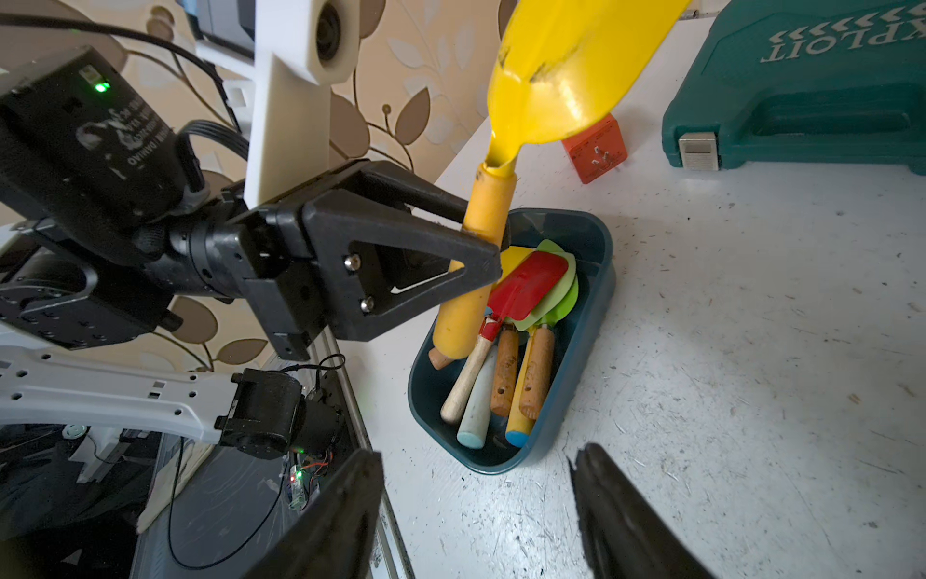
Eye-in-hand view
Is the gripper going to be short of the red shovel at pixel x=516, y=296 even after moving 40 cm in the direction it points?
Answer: no
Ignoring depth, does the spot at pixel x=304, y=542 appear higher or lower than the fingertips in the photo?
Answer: lower
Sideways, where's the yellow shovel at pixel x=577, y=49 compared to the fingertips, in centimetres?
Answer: right by 3.0
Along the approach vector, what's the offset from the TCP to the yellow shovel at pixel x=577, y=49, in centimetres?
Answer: 5.2
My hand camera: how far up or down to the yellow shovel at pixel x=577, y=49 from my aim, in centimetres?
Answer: up by 10.3
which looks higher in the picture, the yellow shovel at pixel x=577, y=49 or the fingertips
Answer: the yellow shovel at pixel x=577, y=49
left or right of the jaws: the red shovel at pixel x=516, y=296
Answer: right
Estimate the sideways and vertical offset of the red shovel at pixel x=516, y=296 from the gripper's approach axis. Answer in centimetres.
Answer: right by 4.5 and down by 7.4
